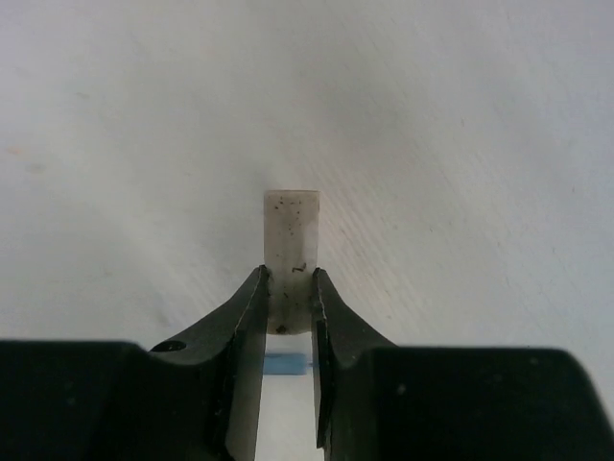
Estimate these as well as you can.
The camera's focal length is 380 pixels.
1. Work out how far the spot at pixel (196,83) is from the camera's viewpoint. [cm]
19.4 centimetres.
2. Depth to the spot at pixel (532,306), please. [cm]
21.5 centimetres.
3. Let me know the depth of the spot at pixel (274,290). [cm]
13.9 centimetres.
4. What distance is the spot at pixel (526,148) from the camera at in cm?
20.9 centimetres.
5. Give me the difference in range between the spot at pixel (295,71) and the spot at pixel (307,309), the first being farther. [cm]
5.6 centimetres.
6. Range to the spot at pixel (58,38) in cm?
18.8 centimetres.
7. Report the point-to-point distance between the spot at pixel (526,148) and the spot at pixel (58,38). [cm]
25.5 centimetres.
